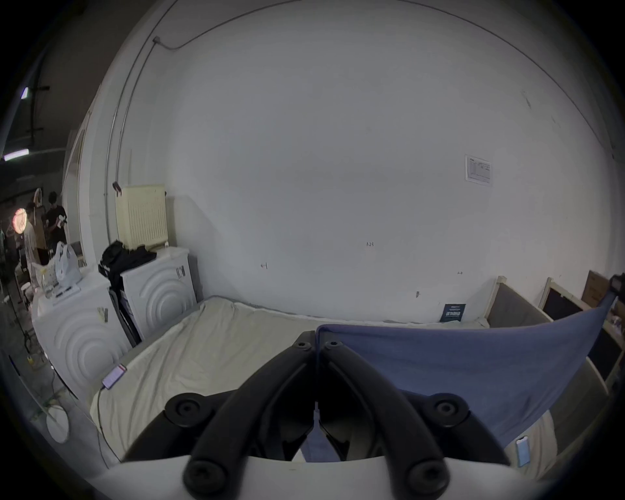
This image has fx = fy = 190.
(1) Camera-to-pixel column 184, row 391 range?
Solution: 0.462 m.
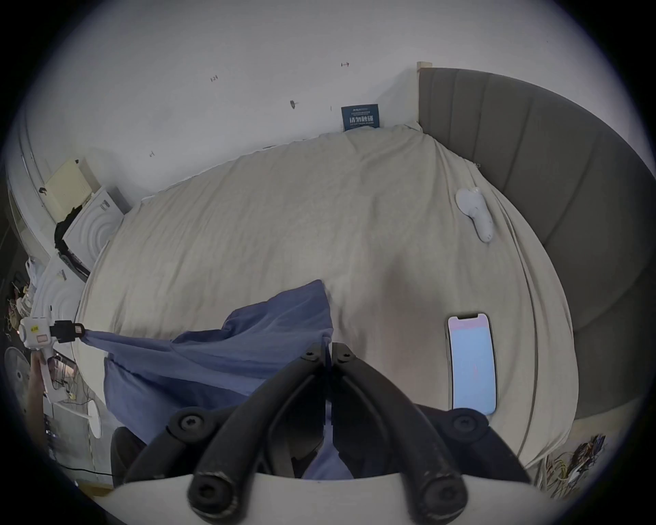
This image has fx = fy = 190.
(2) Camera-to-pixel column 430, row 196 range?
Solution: 0.361 m.
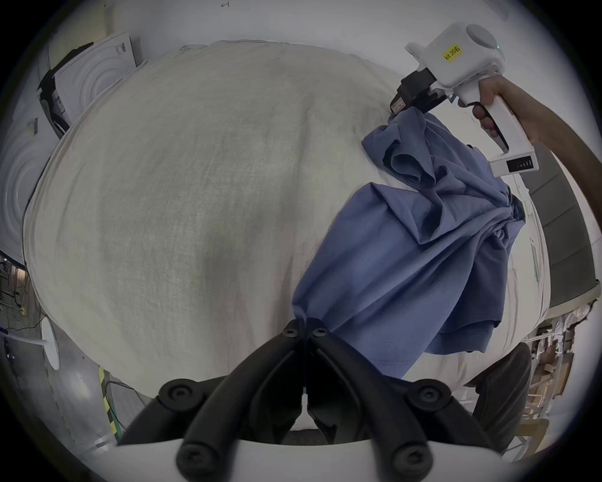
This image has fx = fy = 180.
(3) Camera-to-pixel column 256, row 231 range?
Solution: 0.126 m.
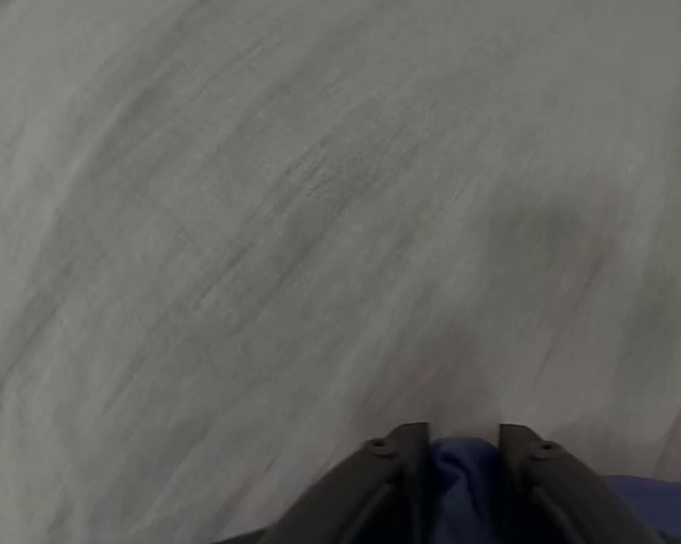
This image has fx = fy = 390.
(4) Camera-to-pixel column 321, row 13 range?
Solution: 0.175 m.
